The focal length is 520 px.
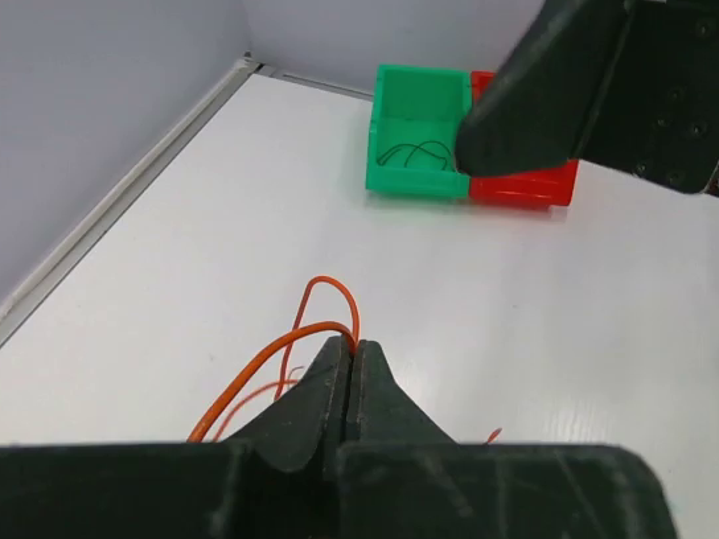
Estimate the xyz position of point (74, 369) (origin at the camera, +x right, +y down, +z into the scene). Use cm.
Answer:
(-26.8, 9.4, 48.8)

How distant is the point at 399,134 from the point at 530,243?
242 millimetres

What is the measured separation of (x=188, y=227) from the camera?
23.78 inches

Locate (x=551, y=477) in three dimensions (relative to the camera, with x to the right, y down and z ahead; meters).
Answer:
(0.012, 0.013, 0.031)

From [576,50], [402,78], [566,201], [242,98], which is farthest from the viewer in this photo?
[242,98]

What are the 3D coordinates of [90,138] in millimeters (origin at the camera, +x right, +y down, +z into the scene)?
(-304, -149, 598)

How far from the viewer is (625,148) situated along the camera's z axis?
17.1 cm

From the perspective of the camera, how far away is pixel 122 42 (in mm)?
602

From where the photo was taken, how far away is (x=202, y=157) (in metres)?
0.68

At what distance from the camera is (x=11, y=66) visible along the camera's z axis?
48.7 centimetres

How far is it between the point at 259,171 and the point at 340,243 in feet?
0.53

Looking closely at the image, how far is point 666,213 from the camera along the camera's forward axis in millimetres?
635

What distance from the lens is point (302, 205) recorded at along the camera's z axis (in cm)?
63.0

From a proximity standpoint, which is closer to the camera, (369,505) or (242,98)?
(369,505)

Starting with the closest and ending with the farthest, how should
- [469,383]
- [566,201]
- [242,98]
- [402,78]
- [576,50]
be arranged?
[576,50] → [469,383] → [566,201] → [402,78] → [242,98]

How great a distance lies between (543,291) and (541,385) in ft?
0.38

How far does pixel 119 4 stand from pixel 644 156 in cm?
60.6

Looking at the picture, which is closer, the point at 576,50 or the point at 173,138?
the point at 576,50

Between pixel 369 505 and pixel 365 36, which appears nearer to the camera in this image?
pixel 369 505

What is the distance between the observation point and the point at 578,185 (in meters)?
0.67

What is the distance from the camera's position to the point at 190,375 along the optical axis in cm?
48.6

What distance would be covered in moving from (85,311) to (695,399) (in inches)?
23.93

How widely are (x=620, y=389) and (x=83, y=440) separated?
491 millimetres
